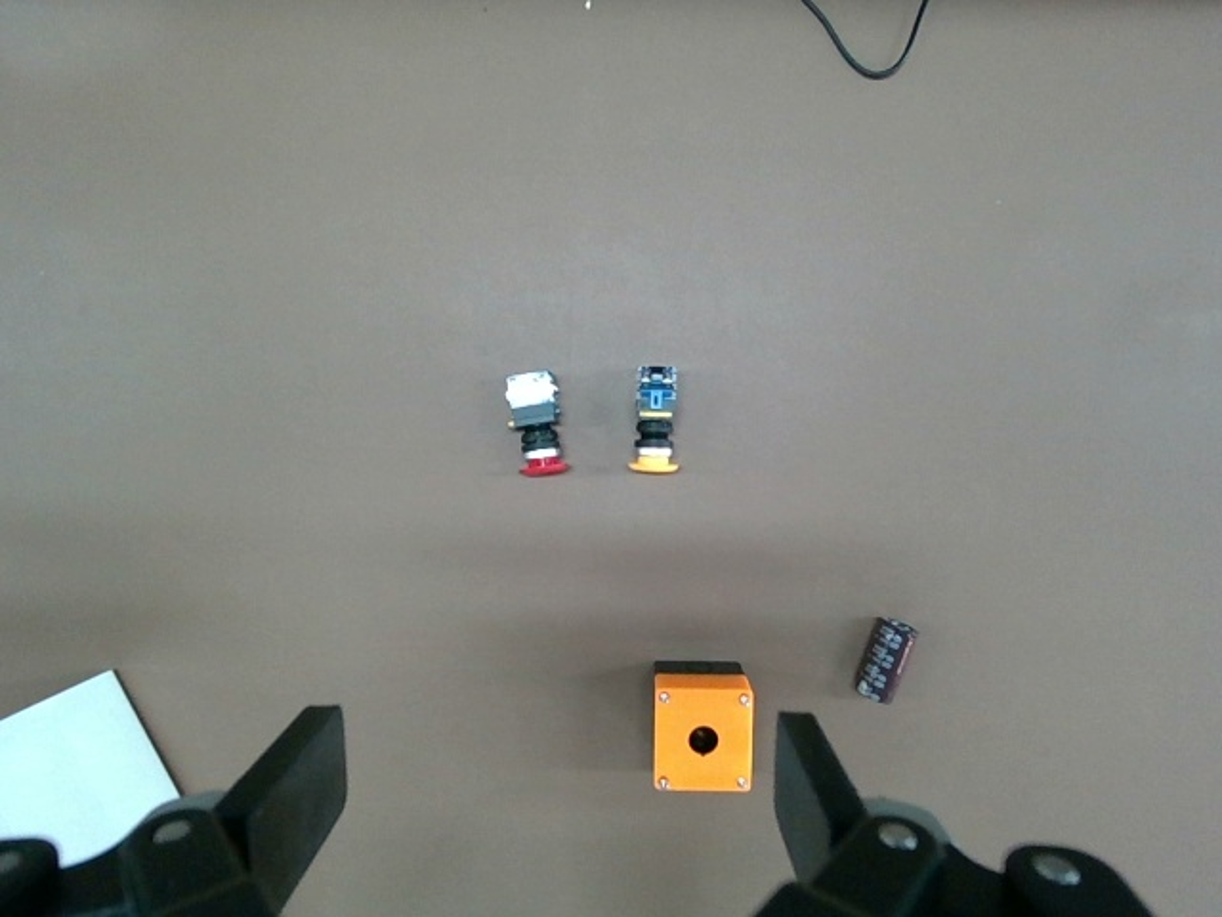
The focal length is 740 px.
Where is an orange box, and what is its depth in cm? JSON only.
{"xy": [701, 698], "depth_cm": 54.3}
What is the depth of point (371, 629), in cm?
61.1
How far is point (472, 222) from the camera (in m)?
0.582
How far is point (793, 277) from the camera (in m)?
0.577
